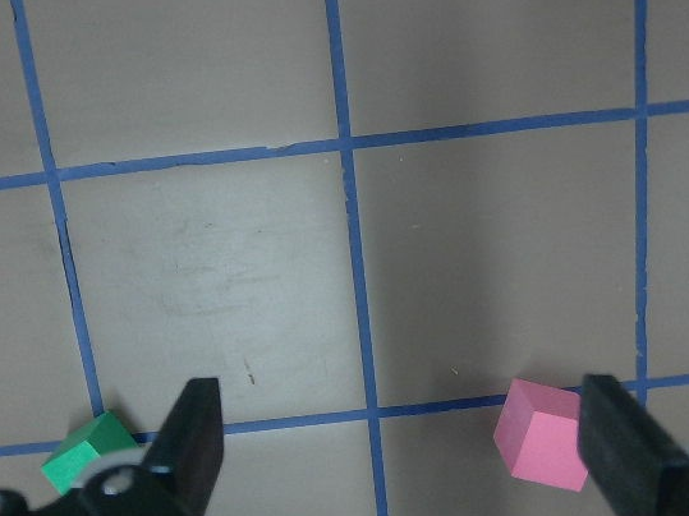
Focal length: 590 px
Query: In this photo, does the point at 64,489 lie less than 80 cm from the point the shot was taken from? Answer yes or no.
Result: yes
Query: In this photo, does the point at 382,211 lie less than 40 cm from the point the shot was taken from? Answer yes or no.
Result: no
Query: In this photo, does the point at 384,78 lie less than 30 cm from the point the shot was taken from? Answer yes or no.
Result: no
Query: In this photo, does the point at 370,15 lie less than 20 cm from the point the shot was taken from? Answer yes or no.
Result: no
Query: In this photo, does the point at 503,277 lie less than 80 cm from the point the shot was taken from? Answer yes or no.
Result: yes
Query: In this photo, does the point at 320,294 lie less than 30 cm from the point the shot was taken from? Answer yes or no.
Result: no
